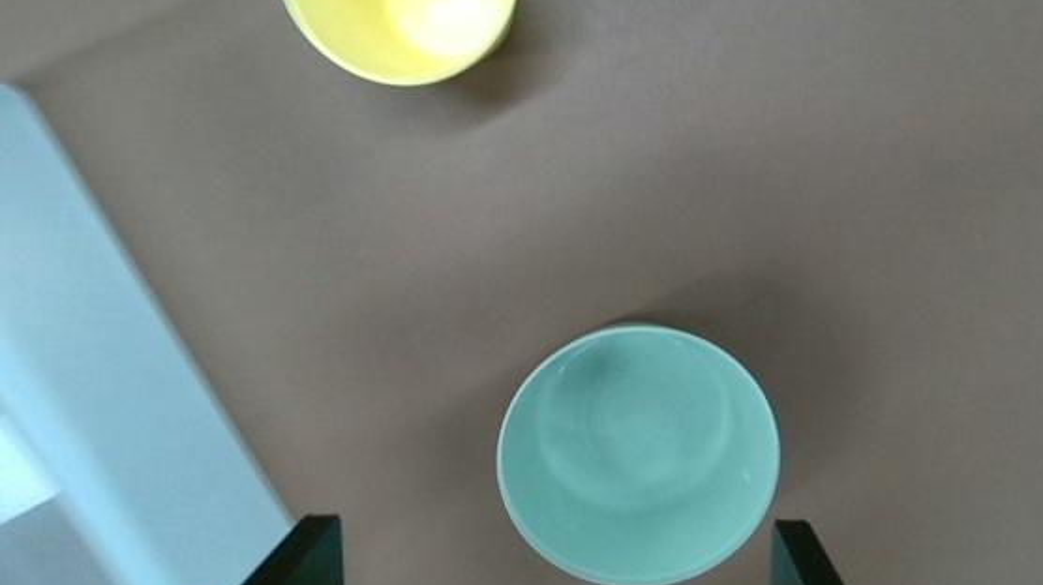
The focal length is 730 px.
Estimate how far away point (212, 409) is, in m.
0.343
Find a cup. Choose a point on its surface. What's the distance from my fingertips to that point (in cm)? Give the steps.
Where the fingertips would meet: pixel (560, 532), depth ≈ 16.4 cm
Cup: pixel (640, 437), depth ≈ 35.3 cm
Ahead = object depth - fingertip depth = 35.3 - 16.4 = 18.9 cm
Right of the fingertips ≈ 2.7 cm
Down from the fingertips ≈ 2.5 cm
Total distance = √(ahead² + right² + down²) = √(18.9² + 2.7² + 2.5²) = 19.3 cm
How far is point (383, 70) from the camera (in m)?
0.263
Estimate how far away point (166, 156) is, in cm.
32.2
